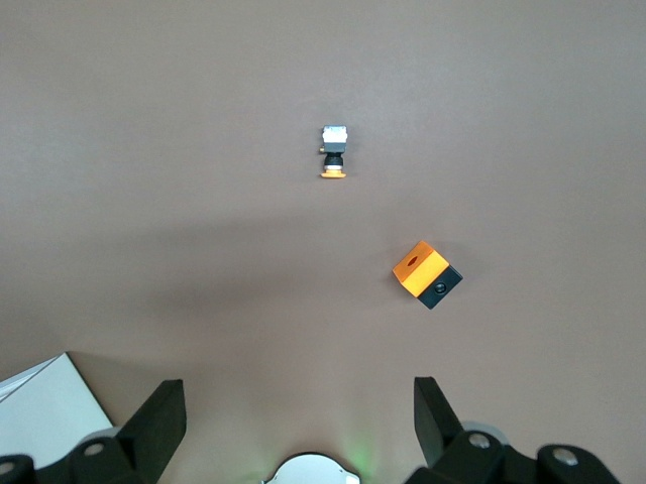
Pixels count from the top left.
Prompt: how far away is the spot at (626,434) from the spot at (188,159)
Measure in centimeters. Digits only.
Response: 93.9

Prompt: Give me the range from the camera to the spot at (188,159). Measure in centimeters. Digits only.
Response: 60.8

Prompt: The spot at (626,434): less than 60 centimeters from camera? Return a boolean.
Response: false

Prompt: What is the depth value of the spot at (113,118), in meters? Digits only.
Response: 0.591

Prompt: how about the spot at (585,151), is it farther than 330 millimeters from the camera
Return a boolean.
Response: true

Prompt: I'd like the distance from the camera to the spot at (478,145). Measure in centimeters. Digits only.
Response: 61.3

